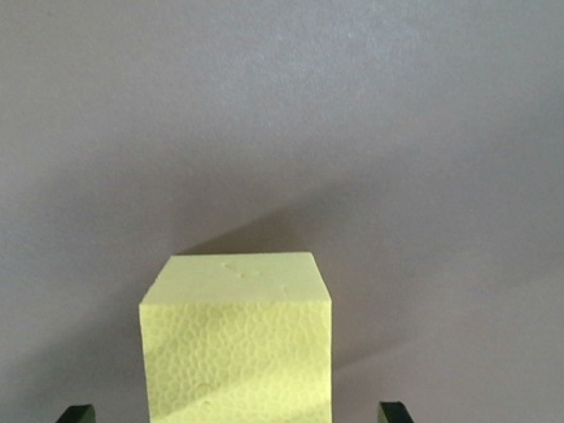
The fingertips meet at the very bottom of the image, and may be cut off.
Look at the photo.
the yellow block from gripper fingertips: 3.0 cm
